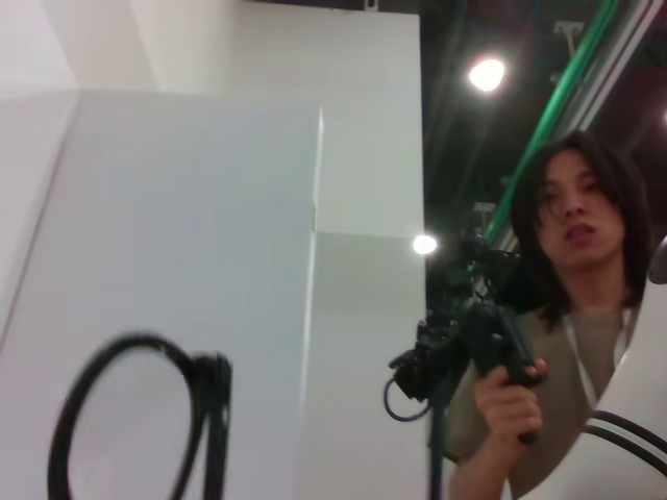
Query: Could you estimate how much farther the spot at pixel column 556, row 34 is from the camera than the spot at pixel column 177, row 282?
[A] 254.4 cm [B] 155.4 cm [C] 94.9 cm
Result: [A] 254.4 cm
Query: Looking at this photo, would you say the spot at pixel column 85, row 97 is nearer to the camera than the spot at pixel column 297, row 69?
[A] Yes [B] No
Result: [A] Yes
Query: The spot at pixel column 342, row 333 is how far from the camera?
[A] 372.4 cm [B] 97.4 cm [C] 190.4 cm
Result: [C] 190.4 cm
